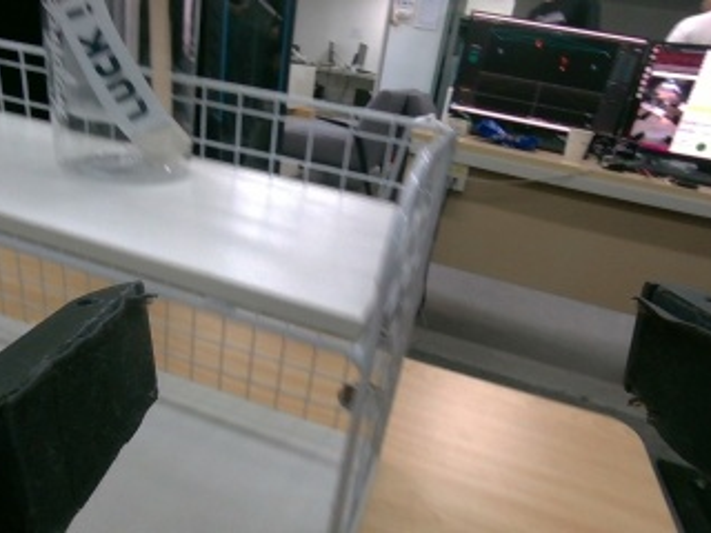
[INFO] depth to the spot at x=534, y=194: 1.46 m
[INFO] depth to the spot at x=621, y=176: 1.38 m
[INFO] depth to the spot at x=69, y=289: 0.52 m
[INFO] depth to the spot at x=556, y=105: 1.72 m
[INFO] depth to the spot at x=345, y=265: 0.21 m
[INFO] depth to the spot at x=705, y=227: 1.34 m
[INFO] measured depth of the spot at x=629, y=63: 1.63 m
